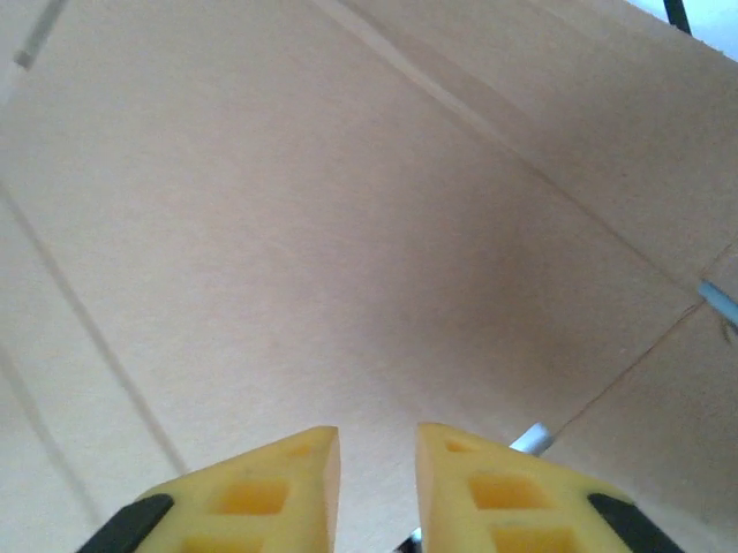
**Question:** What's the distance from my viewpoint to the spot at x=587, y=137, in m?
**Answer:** Roughly 0.124 metres from the viewpoint.

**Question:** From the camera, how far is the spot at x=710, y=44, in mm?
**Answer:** Roughly 113 millimetres.

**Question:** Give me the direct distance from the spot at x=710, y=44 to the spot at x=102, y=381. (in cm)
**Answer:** approx 24.0 centimetres

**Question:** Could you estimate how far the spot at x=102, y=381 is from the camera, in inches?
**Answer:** Somewhere near 7.7 inches.

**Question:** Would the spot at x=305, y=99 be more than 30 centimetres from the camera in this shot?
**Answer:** nope

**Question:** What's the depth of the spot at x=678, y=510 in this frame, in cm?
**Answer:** The depth is 11.0 centimetres.

